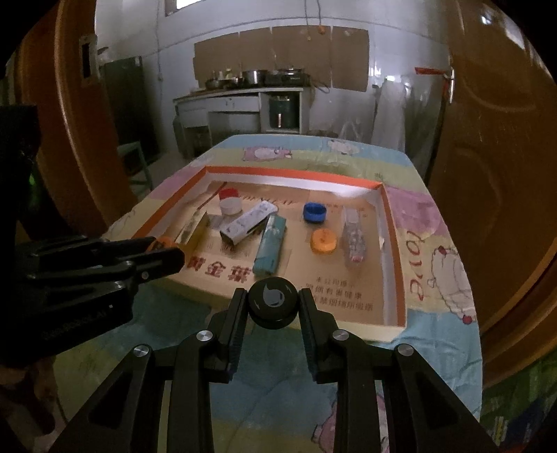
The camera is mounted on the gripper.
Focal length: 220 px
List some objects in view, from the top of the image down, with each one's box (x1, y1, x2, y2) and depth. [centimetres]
1. black gas stove: [265, 68, 310, 87], 123.6 cm
2. metal cooking pot: [242, 70, 268, 86], 137.3 cm
3. metal cooking pot: [229, 77, 244, 89], 137.6 cm
4. metal cooking pot: [205, 78, 226, 90], 147.4 cm
5. green chair: [117, 141, 154, 191], 117.7 cm
6. red and white cap: [219, 187, 242, 215], 28.7 cm
7. white small box: [220, 201, 278, 245], 24.2 cm
8. blue bottle cap: [303, 202, 327, 224], 26.8 cm
9. clear plastic bottle: [343, 207, 366, 264], 21.1 cm
10. teal small box: [252, 214, 286, 277], 21.3 cm
11. orange bottle cap: [310, 228, 337, 253], 22.8 cm

